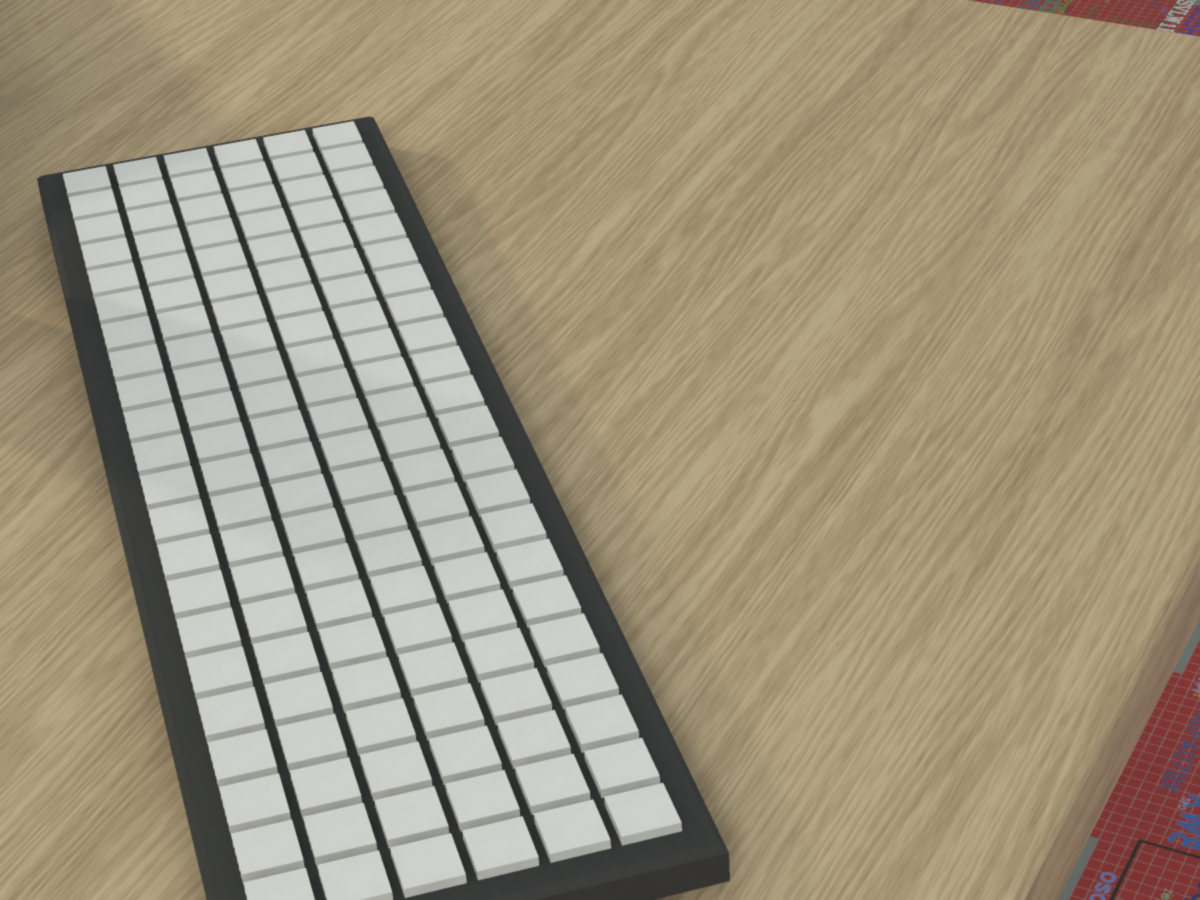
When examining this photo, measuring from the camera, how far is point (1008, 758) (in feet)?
2.349

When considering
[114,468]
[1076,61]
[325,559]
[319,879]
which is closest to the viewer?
[319,879]

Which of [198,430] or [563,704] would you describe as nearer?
[563,704]

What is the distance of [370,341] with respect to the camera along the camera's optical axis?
0.878 meters

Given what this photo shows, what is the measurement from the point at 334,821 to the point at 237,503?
15.0 cm

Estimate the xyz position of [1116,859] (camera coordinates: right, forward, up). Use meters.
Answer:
(0.323, 1.657, -0.256)

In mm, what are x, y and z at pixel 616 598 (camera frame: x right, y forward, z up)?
(5, 784, -44)

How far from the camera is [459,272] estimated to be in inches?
37.22

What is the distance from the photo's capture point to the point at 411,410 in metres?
0.842

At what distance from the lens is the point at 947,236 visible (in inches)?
37.28

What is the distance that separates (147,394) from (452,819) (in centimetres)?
23.2

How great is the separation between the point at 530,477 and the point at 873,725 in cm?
14.4

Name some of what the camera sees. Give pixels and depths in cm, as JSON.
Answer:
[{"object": "keyboard", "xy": [353, 547], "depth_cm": 78.9}]

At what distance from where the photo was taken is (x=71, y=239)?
37.49 inches

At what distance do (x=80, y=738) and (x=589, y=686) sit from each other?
14.6 centimetres

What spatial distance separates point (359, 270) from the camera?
91.7 centimetres

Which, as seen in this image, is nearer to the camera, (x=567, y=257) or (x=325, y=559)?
(x=325, y=559)

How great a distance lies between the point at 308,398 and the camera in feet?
2.794
